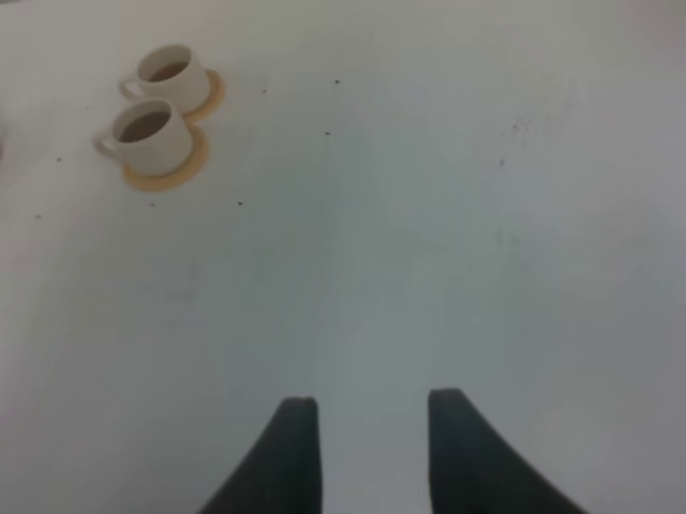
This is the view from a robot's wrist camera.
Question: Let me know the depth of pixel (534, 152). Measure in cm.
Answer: approx. 43.2 cm

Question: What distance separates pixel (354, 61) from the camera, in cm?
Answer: approx. 54.2 cm

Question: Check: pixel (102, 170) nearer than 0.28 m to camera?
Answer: no

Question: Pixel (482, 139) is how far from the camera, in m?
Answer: approx. 0.451 m

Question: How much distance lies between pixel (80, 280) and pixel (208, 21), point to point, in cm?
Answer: approx. 31.2 cm

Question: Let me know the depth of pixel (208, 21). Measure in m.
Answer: approx. 0.634 m

